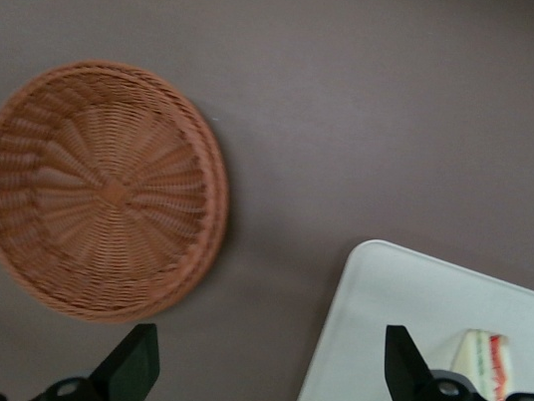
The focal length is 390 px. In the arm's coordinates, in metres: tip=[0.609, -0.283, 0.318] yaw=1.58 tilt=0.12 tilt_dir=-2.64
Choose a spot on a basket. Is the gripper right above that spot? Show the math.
Basket: at (107, 190)
Spot straight below the gripper: (307, 233)
Gap right in the image ~ -0.242 m
Gap up in the image ~ 0.056 m
Image right, in the arm's axes = (cos(yaw), sin(yaw)) = (cos(1.58), sin(1.58)) = (-0.009, 1.000)
Image up, in the arm's axes = (-sin(yaw), cos(yaw)) = (-1.000, -0.009)
Move = gap right * image right + gap up * image up = -0.242 * (-0.009, 1.000) + 0.056 * (-1.000, -0.009) = (-0.054, -0.243) m
Target = tip + move = (0.609, -0.283) + (-0.054, -0.243) = (0.555, -0.526) m
Length of the move = sqrt((-0.054)**2 + (-0.243)**2) = 0.249 m
Lined up (within 0.02 m)? 0.249 >= 0.02, so no
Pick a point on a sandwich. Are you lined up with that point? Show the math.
Sandwich: at (488, 360)
Spot straight below the gripper: (307, 233)
Gap right in the image ~ 0.214 m
Gap up in the image ~ -0.151 m
Image right, in the arm's axes = (cos(yaw), sin(yaw)) = (cos(1.58), sin(1.58)) = (-0.009, 1.000)
Image up, in the arm's axes = (-sin(yaw), cos(yaw)) = (-1.000, -0.009)
Move = gap right * image right + gap up * image up = 0.214 * (-0.009, 1.000) + (-0.151) * (-1.000, -0.009) = (0.149, 0.215) m
Target = tip + move = (0.609, -0.283) + (0.149, 0.215) = (0.758, -0.068) m
Length of the move = sqrt(0.149**2 + 0.215**2) = 0.262 m
Lined up (within 0.02 m)? 0.262 >= 0.02, so no
